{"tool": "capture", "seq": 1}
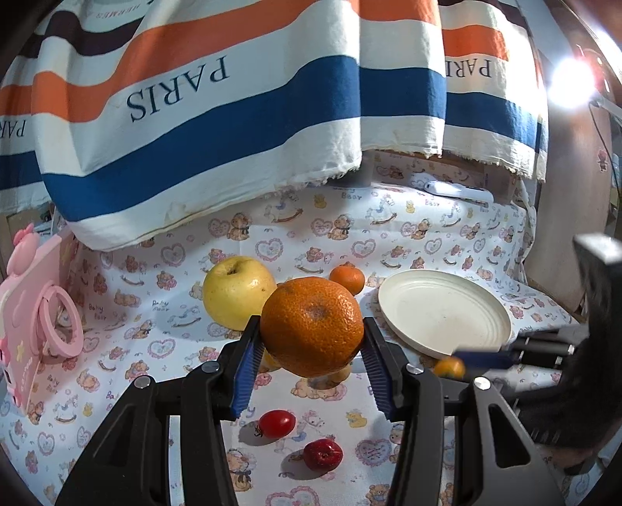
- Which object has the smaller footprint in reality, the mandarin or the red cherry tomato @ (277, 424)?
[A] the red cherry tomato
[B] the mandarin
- [A] the red cherry tomato
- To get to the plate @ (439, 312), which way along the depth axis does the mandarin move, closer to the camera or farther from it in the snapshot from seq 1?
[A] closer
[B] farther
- [B] farther
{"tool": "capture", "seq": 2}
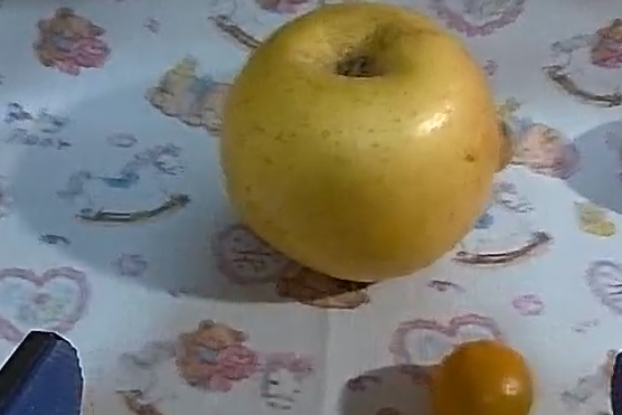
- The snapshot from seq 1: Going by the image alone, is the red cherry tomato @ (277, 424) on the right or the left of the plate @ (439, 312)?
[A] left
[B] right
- [A] left
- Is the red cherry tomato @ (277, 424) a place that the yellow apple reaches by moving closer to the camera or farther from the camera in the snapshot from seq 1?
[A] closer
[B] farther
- [A] closer
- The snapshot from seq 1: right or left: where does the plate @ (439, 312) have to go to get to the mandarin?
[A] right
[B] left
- [B] left
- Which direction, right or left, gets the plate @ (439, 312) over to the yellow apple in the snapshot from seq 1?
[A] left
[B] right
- [A] left
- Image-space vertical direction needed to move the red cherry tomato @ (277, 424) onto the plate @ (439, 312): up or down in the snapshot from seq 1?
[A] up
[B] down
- [A] up
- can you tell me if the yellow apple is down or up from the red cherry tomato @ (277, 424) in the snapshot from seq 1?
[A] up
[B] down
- [A] up
